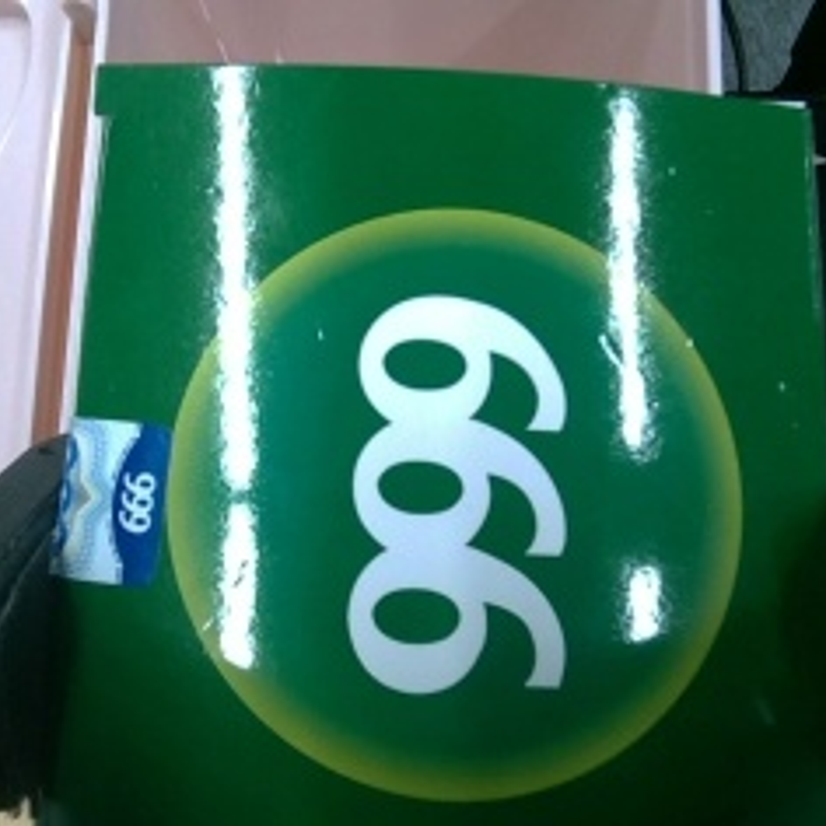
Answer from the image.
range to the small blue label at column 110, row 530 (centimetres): 7.5
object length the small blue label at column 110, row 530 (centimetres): 1.6
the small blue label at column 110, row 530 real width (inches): 0.4
